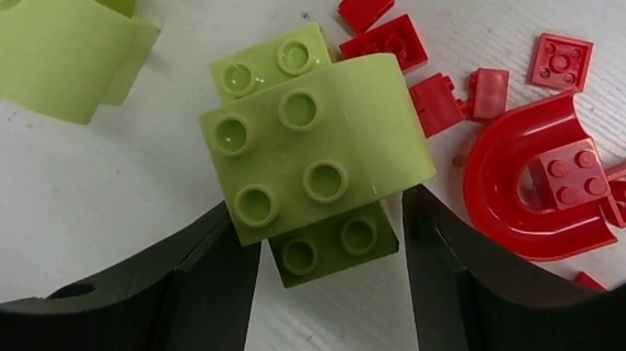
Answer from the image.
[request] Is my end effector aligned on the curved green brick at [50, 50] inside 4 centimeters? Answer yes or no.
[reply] No.
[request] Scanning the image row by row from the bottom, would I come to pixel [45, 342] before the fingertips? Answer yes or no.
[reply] Yes.
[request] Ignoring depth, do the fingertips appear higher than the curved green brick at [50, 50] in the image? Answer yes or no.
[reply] No.
